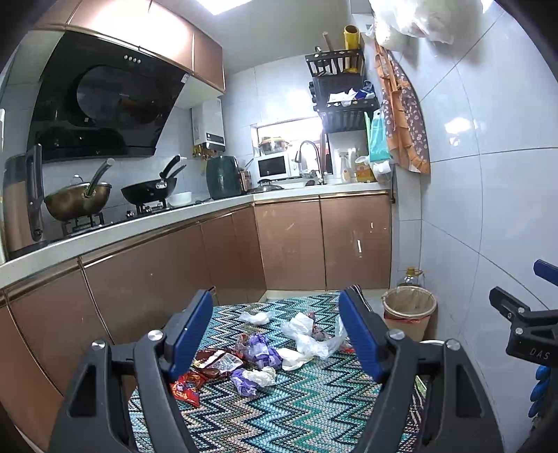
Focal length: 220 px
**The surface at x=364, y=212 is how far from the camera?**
~1233 mm

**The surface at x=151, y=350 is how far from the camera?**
~66 mm

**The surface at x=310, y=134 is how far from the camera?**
~1834 mm

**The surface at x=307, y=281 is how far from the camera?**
~1463 mm

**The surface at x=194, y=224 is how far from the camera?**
~854 mm

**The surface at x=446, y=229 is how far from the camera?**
~674 mm

